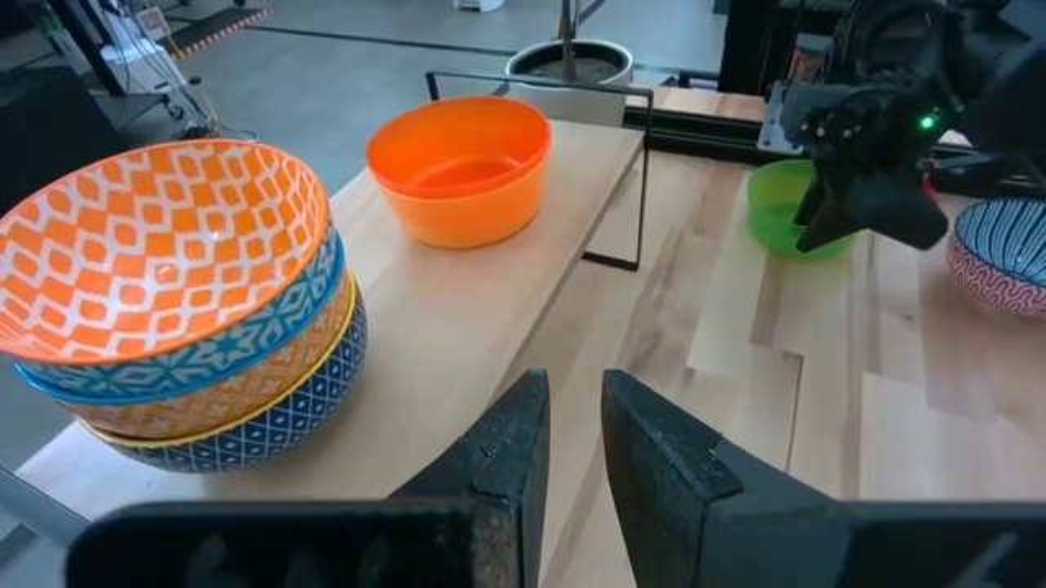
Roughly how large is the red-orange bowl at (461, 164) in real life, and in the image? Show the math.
Real span ≈ 10.8 cm
Edge pixels: (371, 173), (546, 173)
Apparent span = 546 − 371 = 175 px
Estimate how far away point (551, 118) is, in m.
0.484
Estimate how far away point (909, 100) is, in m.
0.339
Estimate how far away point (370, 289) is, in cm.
31.8
